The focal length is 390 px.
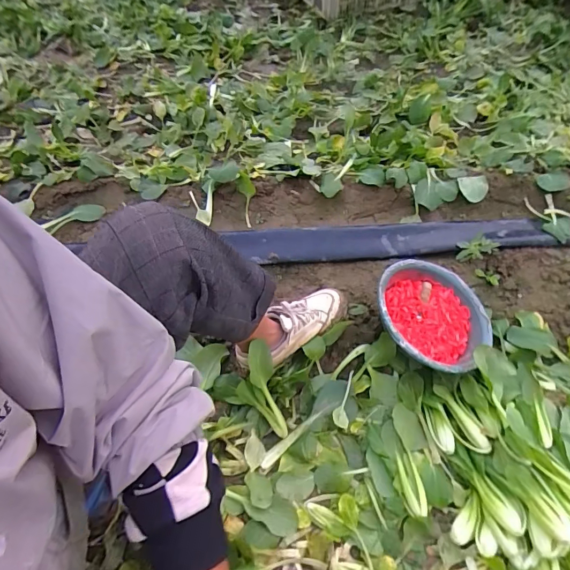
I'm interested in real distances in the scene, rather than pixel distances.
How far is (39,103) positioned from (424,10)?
1637 millimetres

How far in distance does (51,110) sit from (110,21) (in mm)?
609

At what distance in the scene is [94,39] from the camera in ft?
5.199

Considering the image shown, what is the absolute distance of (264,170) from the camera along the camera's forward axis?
1101 millimetres

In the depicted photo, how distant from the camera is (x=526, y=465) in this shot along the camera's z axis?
1.911 feet

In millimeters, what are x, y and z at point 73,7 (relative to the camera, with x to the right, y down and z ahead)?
(-936, -1227, 1725)

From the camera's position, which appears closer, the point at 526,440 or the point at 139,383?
the point at 139,383

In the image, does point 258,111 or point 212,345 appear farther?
point 258,111

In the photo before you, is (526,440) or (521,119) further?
(521,119)

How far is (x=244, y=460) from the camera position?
0.672m

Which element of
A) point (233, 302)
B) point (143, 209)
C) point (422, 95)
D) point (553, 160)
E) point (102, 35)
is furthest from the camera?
point (102, 35)

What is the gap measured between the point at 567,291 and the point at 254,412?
754 mm

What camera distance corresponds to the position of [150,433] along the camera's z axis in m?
0.299

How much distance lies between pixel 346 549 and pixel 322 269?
0.551 metres

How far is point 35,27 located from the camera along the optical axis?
64.49 inches

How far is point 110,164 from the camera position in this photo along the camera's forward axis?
1.129 m

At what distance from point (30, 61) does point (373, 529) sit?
1.902 m

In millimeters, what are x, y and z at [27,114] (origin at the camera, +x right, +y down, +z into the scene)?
(-859, -566, 1300)

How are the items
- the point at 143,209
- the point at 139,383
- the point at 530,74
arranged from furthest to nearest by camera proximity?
the point at 530,74
the point at 143,209
the point at 139,383

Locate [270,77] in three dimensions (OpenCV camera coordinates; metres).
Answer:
(-0.053, -0.749, 1.414)

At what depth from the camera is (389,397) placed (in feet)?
2.395

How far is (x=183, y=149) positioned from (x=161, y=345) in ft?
3.388

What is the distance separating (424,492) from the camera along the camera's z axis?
62.8 centimetres
